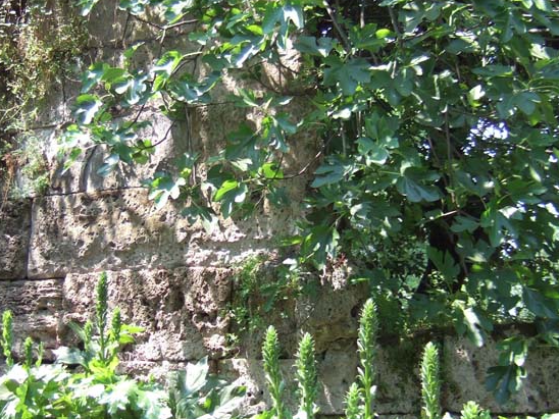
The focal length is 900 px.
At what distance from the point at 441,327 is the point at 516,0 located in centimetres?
116

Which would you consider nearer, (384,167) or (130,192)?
(384,167)

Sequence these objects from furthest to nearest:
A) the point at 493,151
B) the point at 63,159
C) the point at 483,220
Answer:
the point at 63,159, the point at 493,151, the point at 483,220

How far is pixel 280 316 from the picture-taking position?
11.0ft

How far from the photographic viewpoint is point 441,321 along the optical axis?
3.24m

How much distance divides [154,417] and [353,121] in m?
1.28

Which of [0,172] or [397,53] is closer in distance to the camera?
[397,53]

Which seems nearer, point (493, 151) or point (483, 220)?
point (483, 220)

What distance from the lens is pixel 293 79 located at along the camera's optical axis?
342cm

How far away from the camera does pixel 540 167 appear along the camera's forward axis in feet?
8.96

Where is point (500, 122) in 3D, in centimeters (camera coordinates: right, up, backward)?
(77, 30, -322)

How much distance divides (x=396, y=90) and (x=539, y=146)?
452mm

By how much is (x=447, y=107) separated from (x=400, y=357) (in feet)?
3.00

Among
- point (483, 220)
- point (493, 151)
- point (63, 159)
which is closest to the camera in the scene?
point (483, 220)

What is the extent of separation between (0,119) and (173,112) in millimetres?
1057

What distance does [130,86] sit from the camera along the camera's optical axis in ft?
10.4

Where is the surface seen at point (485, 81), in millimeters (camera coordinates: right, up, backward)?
(643, 402, -2897)

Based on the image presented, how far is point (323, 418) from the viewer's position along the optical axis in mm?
3302

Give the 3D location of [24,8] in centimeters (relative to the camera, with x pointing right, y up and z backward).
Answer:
(-116, 91, -406)

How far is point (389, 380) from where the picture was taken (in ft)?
10.6

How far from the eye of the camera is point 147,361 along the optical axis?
3510mm

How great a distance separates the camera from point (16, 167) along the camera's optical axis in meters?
3.93

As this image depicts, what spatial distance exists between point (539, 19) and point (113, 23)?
1.87 m
